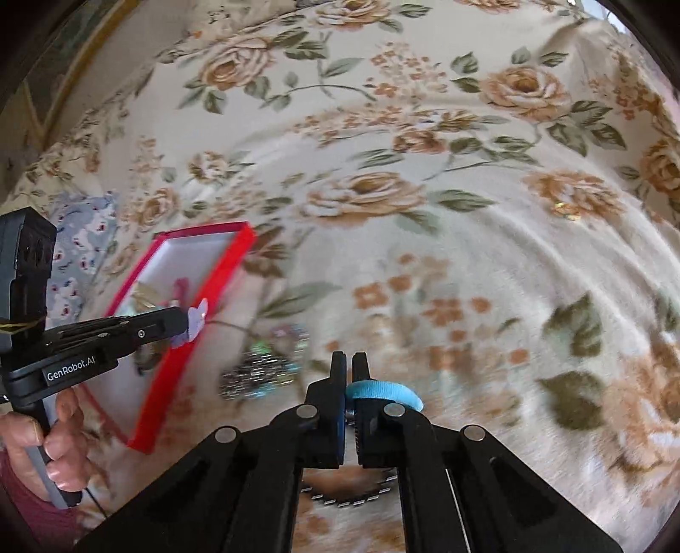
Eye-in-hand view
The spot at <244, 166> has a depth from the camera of 471 mm.
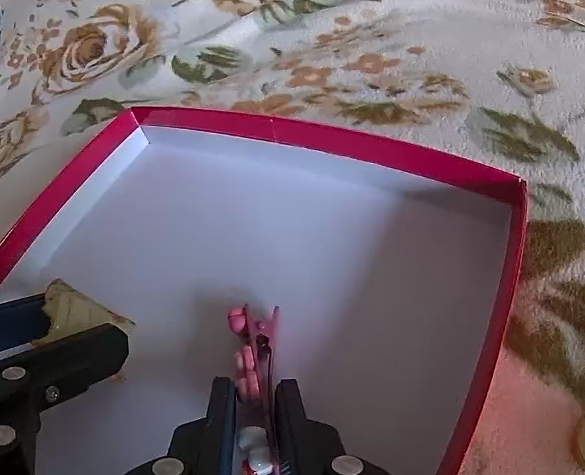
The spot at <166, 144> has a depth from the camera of 223 mm.
